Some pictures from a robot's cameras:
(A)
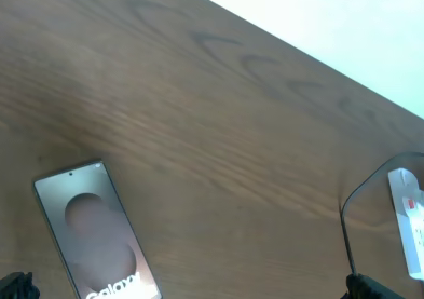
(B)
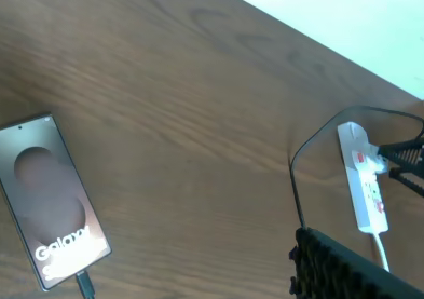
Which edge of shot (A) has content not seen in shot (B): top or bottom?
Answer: top
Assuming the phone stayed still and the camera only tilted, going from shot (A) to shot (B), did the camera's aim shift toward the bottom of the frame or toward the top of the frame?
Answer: toward the bottom of the frame
